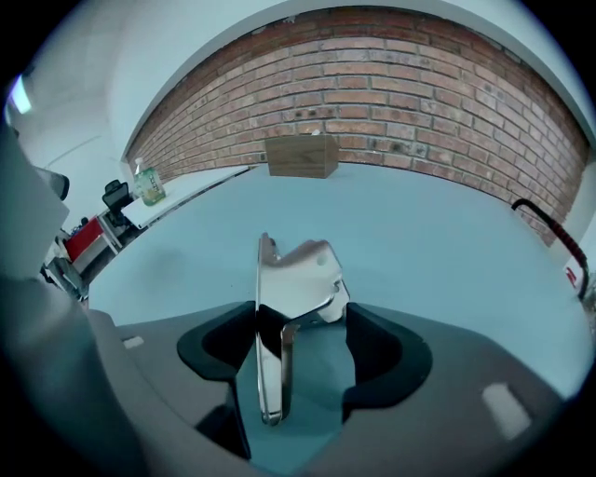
distance from camera to the spot at (186, 138)? (in centimetres) Number only.

70.5

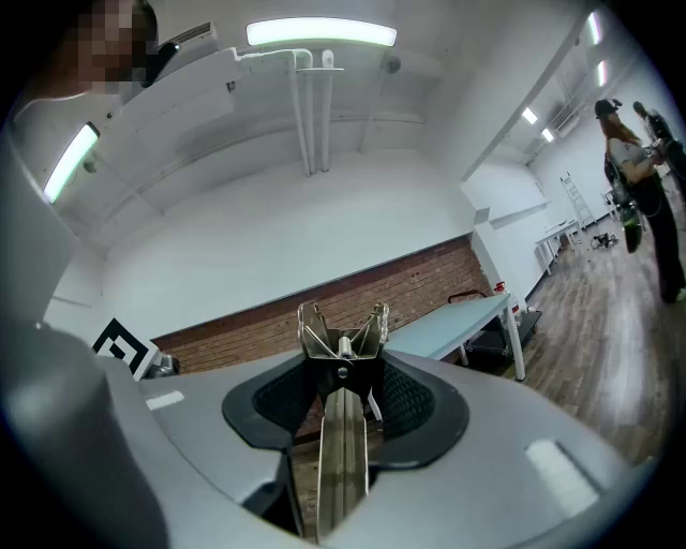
distance from camera to the spot at (422, 234)? (in centimetres) Number only.

160.8

